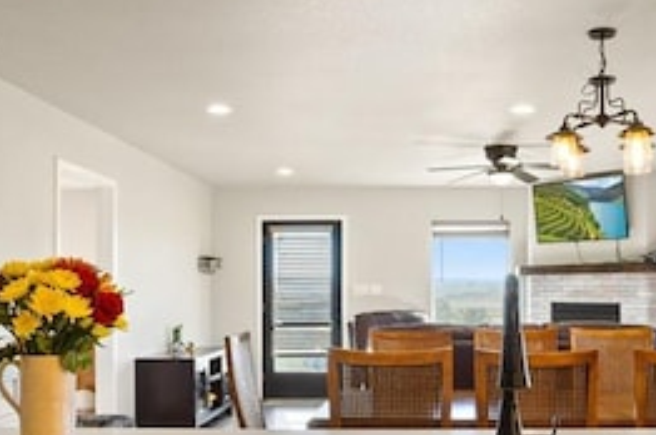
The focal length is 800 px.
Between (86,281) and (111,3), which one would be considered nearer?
(86,281)

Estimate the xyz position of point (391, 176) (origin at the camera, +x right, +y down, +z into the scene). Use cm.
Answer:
(65, -39, 792)

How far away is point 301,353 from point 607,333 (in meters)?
5.61

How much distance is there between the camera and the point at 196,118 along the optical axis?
220 inches

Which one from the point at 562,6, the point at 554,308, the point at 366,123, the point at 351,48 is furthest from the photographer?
the point at 554,308

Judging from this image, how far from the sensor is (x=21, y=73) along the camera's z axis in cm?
451

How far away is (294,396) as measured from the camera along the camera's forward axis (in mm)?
8785

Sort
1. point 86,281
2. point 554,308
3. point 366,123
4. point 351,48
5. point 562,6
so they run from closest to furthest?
point 86,281 → point 562,6 → point 351,48 → point 366,123 → point 554,308

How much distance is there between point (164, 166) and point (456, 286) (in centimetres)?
332

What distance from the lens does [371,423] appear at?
8.41ft

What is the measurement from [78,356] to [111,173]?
451cm

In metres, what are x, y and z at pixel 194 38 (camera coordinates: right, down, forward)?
(-0.59, -0.80, 3.86)

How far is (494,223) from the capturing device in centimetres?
857

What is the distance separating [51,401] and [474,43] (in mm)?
2697

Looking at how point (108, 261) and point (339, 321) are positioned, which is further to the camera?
point (339, 321)

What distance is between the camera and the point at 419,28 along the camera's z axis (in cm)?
360

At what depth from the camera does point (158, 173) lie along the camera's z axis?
722cm

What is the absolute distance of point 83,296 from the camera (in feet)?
5.68

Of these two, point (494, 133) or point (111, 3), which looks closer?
point (111, 3)

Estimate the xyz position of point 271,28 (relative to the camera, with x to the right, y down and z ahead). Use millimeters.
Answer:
(-227, -810, 3664)

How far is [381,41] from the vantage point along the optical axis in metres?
3.78

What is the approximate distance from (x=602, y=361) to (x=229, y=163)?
4.66 m

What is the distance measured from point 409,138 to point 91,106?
2228 mm
